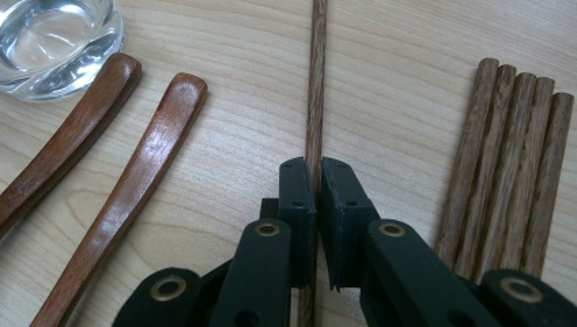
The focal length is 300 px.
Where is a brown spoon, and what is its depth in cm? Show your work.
Location: (178, 106)
Opposite edges: (109, 198), (137, 214)
Apparent size = sqrt((137 - 109)^2 + (214 - 198)^2) = 32 px
Real size: about 1.2 cm
Distance from the camera = focal length * real size / apparent size = 300 * 1.2 / 32 = 11.2 cm
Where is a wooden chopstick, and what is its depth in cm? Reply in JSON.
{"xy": [561, 105], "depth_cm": 11.8}
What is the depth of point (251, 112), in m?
0.127
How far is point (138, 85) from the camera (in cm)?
13.3
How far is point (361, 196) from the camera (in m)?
0.077
